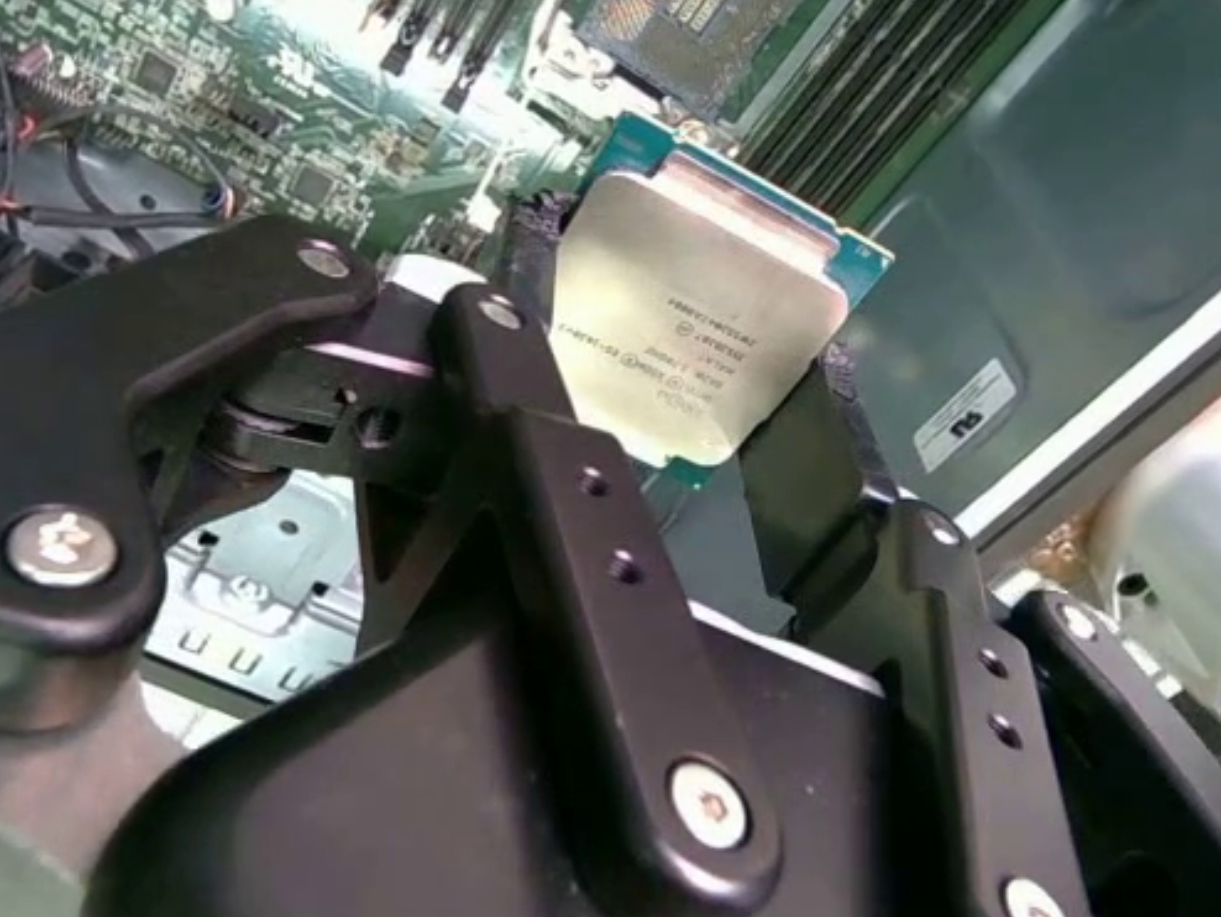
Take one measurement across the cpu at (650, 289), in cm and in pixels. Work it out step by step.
Actual size ≈ 4.2 cm
Edges: (561, 238), (799, 375)
Size in the image = √((799 − 561)² + (375 − 238)²) = 275 px
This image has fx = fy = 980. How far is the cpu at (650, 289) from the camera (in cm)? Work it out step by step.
Distance = focal length × actual size / size in the image = 980 × 4.2 / 275 = 15.0 cm
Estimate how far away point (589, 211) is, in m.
0.146
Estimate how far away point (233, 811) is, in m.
0.055
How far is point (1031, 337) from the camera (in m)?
0.233
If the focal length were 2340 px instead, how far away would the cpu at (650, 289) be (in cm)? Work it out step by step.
Distance = focal length × actual size / size in the image = 2340 × 4.2 / 275 = 35.7 cm
